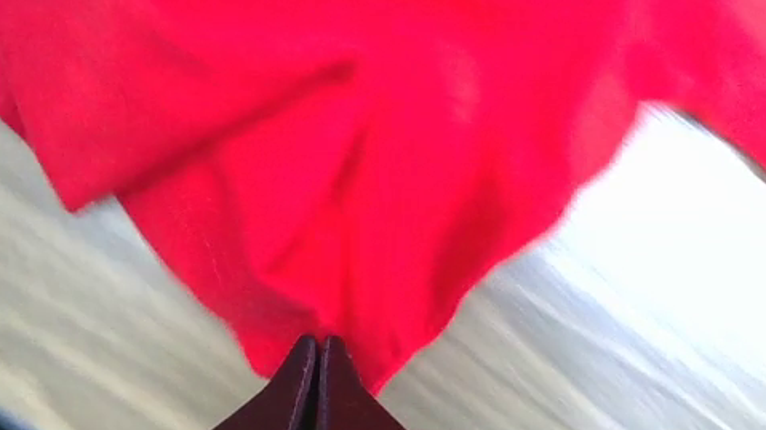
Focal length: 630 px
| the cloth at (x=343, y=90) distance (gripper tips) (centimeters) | 6.1 |
